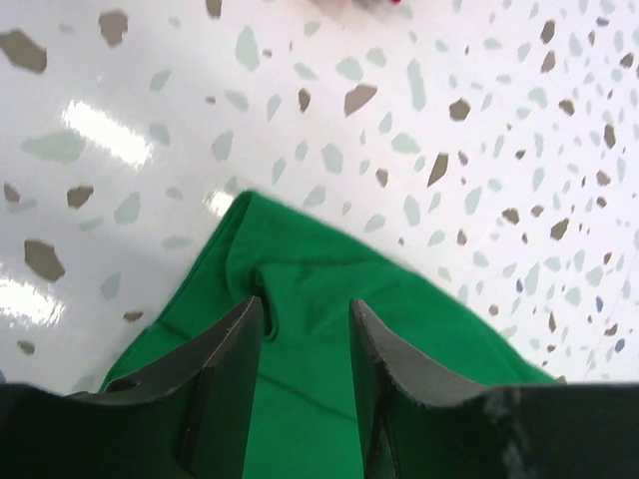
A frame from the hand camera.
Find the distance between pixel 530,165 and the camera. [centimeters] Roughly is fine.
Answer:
Its depth is about 30 centimeters.
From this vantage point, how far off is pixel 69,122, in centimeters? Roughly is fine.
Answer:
Roughly 18 centimeters from the viewpoint.
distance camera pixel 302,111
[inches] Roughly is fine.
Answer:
I'd say 9 inches.
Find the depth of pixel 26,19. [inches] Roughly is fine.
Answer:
I'd say 7 inches.
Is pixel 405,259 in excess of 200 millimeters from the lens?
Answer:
Yes.
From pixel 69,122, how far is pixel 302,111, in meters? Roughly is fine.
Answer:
That's roughly 0.11 meters.
